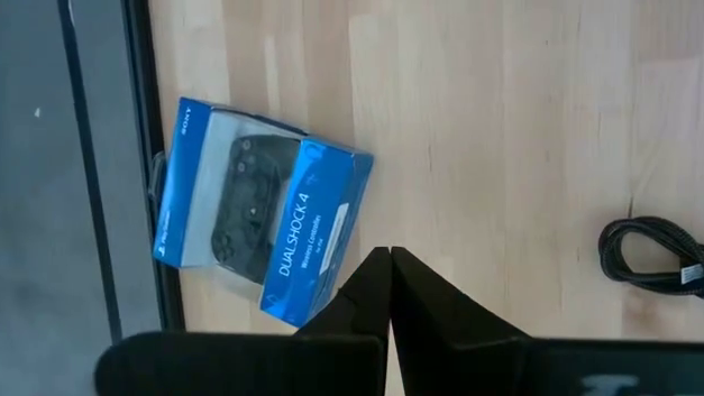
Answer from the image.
How far does the camera sit from the blue box at pixel (263, 227), in inches? Answer in JSON.
Answer: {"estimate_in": 14.1}
Estimate the camera's range to point (568, 303). Answer in inches. Answer in JSON.
Answer: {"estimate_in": 12.7}
Could you work out the distance between the blue box at pixel (263, 227) and point (369, 297), in inches? Answer in JSON.
Answer: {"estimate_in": 11.9}
How much distance separates the camera from point (352, 209), in inches? Answer in JSON.
Answer: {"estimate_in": 13.8}
What's the camera's distance to point (369, 297), in inches? Answer in JSON.
Answer: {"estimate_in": 2.8}
how far away is point (125, 122) from the camera in this shot
Answer in inches. Answer in JSON.
Answer: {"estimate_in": 20.3}
